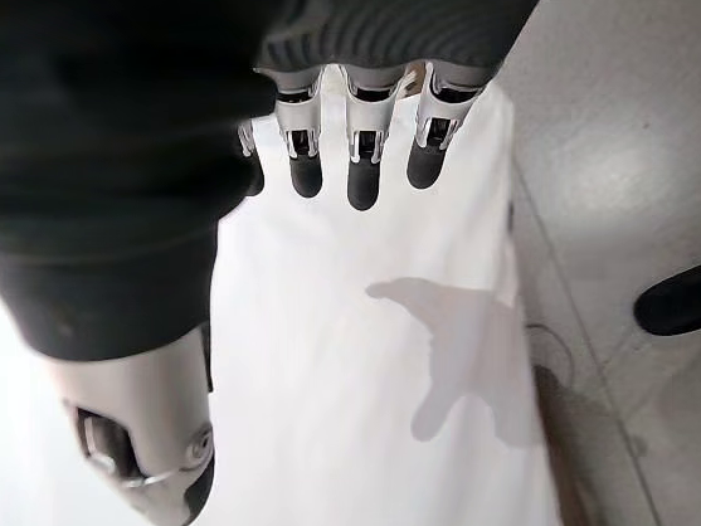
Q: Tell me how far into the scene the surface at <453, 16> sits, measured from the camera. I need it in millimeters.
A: approximately 78 millimeters
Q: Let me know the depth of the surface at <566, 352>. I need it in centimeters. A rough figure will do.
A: approximately 61 centimeters
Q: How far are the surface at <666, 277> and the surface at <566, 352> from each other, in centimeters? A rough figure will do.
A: approximately 17 centimeters
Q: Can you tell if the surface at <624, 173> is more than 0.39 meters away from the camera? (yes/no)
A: yes
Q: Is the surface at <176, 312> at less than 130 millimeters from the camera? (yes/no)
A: yes
